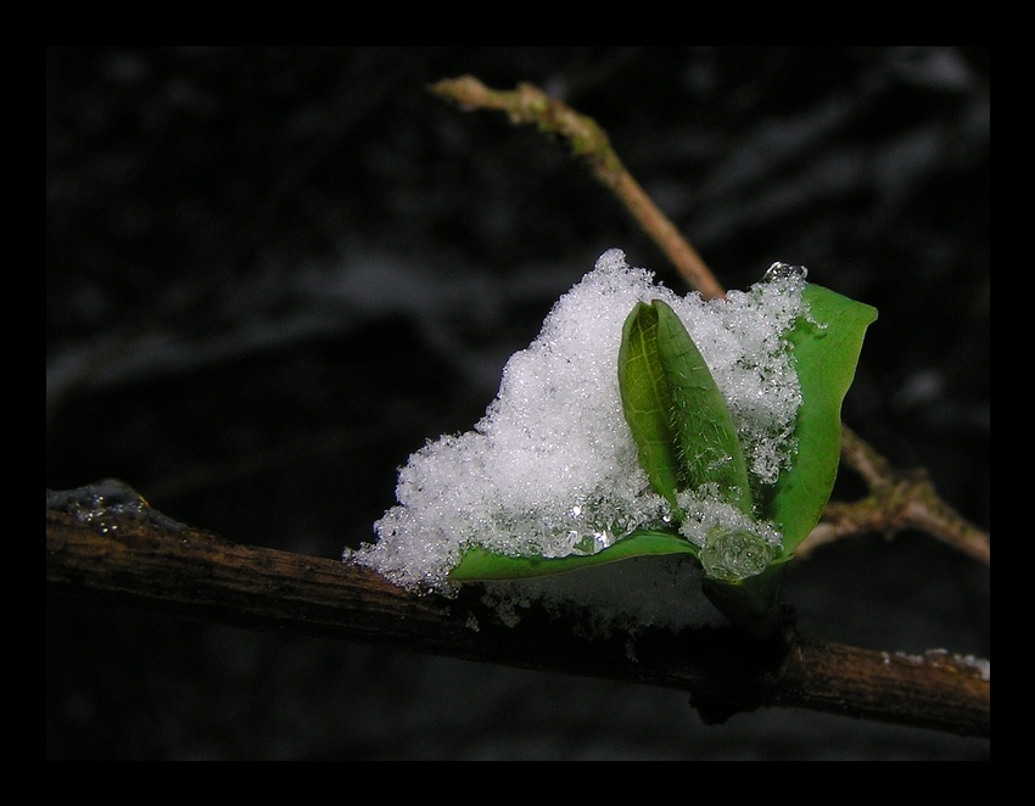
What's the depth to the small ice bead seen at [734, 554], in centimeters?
8.3
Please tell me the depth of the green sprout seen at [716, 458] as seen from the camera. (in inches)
3.4
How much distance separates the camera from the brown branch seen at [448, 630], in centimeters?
8.8
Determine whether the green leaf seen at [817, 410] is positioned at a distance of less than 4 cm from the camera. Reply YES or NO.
NO
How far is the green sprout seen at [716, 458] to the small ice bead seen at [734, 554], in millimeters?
6
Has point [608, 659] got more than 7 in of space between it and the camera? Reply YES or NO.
NO
